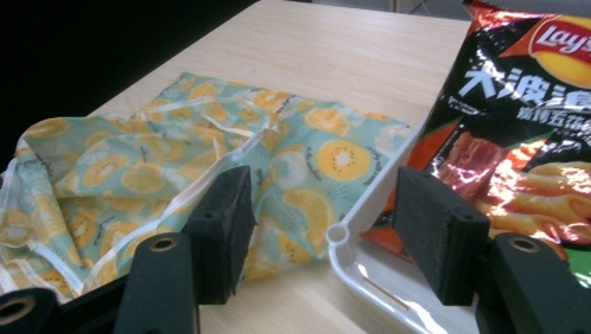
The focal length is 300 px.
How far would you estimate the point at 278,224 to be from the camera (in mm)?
215

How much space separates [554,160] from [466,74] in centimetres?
7.0

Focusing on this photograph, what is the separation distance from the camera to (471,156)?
0.177 m

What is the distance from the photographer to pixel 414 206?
0.087 m

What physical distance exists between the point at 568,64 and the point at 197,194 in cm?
22.9

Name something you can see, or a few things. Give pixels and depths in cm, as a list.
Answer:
- chip bag [528,139]: 16.7 cm

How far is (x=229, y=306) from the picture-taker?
22.7 centimetres

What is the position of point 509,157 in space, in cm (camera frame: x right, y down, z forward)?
(12.0, -0.5, 16.8)

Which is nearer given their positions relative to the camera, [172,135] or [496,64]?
[496,64]

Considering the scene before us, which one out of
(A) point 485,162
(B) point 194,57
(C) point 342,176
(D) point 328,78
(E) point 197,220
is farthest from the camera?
(B) point 194,57

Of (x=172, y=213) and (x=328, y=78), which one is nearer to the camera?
(x=172, y=213)

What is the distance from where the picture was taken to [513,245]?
0.064 m

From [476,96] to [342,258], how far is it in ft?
0.434

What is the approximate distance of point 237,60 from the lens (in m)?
0.462

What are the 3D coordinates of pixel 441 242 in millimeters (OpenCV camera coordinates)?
(36, 19, 74)

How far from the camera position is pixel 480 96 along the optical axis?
18.5 cm

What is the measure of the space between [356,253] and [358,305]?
0.114ft

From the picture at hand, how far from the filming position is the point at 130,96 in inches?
18.24
